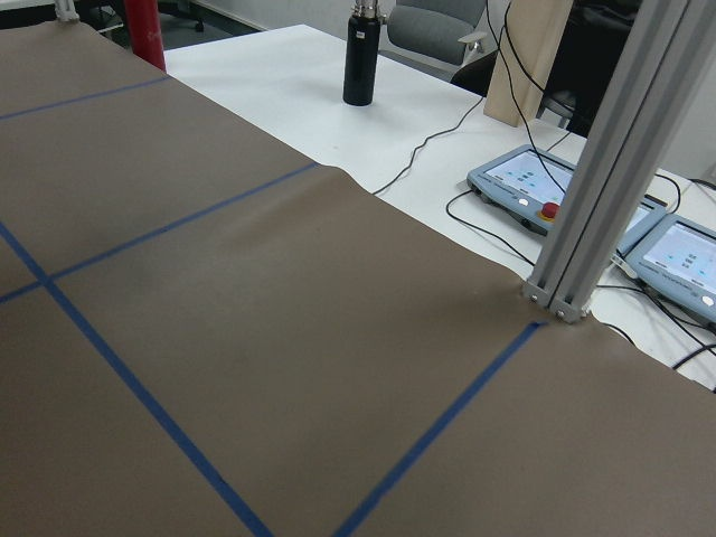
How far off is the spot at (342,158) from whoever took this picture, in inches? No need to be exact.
Estimated at 40in.

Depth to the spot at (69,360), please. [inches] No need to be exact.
19in, roughly.

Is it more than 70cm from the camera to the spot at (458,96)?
Yes.

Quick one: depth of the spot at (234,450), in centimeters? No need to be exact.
It's about 42cm away.

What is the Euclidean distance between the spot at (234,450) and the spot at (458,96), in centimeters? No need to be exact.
Roughly 111cm in a straight line.

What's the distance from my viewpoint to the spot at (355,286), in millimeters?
Looks like 584mm.

